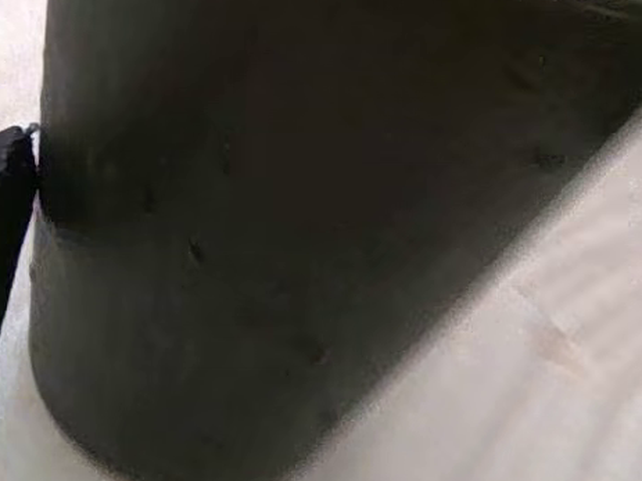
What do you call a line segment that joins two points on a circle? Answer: It is called a chord.
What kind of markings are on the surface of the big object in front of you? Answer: Small dark specks
Of pixel [39, 175] and pixel [631, 13], is the latter farther from the camera? Yes or no? Answer: No
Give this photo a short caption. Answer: A close-up of a dark object against a pale background.
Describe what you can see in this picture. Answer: A large, dark, smooth-looking shape with a rounded lower end fills most of the view against a pale, blurry background, with a black piece poking in at the left edge.
